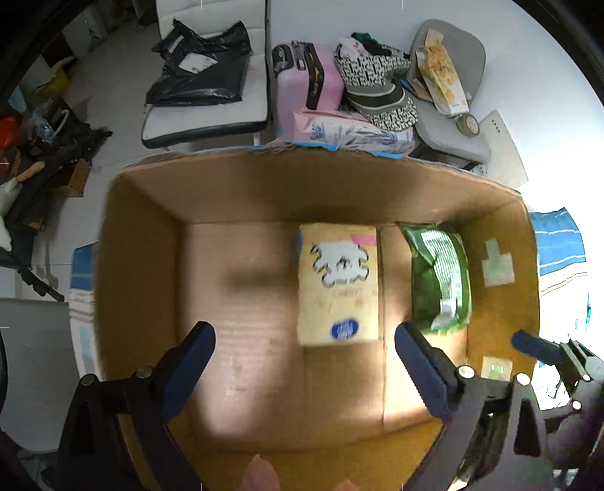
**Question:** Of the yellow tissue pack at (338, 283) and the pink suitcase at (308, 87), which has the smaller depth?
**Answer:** The yellow tissue pack.

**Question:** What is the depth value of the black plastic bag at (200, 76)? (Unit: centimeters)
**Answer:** Approximately 51.0 cm.

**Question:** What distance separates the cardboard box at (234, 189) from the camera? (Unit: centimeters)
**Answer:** Approximately 14.4 cm.

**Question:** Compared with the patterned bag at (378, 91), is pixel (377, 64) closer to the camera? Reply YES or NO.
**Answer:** YES.

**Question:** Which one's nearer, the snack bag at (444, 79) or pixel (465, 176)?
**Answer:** Pixel (465, 176).

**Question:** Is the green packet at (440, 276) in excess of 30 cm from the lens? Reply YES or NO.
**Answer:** NO.

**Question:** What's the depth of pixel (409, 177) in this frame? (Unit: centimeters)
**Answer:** Approximately 13.6 cm.

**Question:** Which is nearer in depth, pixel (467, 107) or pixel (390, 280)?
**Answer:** Pixel (390, 280).

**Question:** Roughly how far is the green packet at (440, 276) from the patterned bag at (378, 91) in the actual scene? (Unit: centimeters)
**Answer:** Approximately 65.2 cm.

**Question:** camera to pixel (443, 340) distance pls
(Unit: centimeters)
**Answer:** Approximately 21.3 cm.

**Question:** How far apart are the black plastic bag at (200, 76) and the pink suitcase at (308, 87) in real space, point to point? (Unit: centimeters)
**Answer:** Approximately 34.7 cm.

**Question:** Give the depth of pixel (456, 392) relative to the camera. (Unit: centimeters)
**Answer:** Approximately 5.6 cm.

